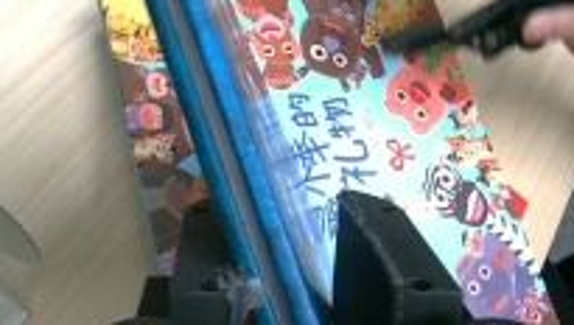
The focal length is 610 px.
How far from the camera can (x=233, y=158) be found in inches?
3.47

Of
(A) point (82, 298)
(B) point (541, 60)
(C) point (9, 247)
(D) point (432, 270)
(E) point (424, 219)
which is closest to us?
(D) point (432, 270)

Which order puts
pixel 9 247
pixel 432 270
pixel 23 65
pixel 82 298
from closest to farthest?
pixel 432 270, pixel 9 247, pixel 82 298, pixel 23 65

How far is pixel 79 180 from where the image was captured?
1.155ft

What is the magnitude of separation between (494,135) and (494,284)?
0.14 m

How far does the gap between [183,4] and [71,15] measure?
0.33 metres

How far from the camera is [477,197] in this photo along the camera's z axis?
1.397 feet

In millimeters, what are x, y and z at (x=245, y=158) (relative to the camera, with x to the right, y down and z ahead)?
(-6, -1, 88)

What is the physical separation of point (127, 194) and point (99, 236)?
3.2cm

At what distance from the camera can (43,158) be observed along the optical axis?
0.35 m

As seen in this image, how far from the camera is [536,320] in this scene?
404 millimetres

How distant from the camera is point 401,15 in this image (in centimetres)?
46.5

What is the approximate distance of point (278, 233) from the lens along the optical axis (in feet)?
0.28

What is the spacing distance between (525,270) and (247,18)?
0.25 meters

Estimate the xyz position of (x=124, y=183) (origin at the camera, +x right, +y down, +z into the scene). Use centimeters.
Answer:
(-9.9, 1.3, 36.3)

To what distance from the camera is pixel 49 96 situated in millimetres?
363

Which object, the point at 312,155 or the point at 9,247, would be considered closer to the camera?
the point at 9,247

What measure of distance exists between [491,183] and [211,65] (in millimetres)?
379

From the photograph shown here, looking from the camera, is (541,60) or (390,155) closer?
(390,155)

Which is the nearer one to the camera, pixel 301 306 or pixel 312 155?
pixel 301 306

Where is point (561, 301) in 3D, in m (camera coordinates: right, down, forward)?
(0.258, 0.132, 0.589)

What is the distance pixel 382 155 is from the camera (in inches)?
16.05

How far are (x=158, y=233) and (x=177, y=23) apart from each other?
24.8 cm
